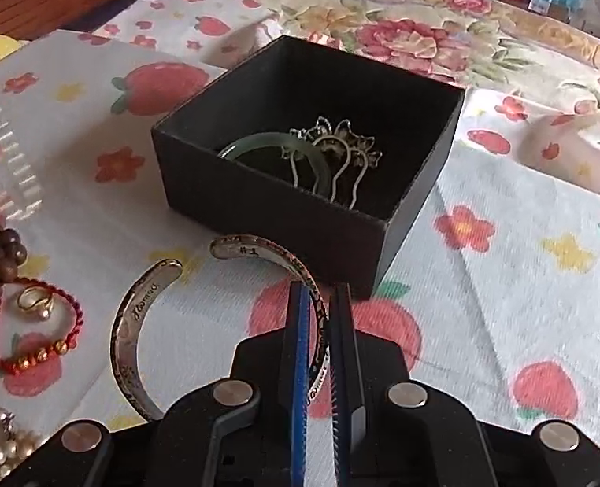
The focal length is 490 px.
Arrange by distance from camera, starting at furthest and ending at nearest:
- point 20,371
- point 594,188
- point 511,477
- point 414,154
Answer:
point 594,188 → point 414,154 → point 20,371 → point 511,477

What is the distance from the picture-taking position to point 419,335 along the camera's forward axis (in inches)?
8.78

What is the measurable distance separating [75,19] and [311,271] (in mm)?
1028

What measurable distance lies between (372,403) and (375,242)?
12.1 centimetres

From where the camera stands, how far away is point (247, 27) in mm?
977

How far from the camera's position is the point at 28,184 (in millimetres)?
281

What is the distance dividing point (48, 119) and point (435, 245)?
0.958 ft

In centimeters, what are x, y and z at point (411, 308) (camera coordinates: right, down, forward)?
(5.4, 3.3, 23.2)

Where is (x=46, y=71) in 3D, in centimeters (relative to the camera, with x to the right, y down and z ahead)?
(-23.2, -14.9, 37.7)

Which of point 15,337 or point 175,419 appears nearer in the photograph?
point 175,419

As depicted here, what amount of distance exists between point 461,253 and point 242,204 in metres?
0.121

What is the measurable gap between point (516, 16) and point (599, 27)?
81.1 cm

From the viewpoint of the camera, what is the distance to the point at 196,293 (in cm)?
23.6

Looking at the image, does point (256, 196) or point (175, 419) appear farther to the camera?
point (256, 196)

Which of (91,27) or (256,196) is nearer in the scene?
(256,196)

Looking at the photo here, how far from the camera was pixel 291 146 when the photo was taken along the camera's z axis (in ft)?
0.944

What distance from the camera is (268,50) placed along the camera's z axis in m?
0.289

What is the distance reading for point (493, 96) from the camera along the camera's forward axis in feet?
2.770

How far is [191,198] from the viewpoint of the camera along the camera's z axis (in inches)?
9.85

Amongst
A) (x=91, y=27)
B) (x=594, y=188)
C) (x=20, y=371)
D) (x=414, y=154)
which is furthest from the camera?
(x=91, y=27)

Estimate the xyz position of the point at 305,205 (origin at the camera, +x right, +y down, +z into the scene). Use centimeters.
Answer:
(0.2, -1.6, 20.6)

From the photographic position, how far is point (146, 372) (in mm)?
206

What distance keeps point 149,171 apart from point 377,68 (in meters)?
0.156
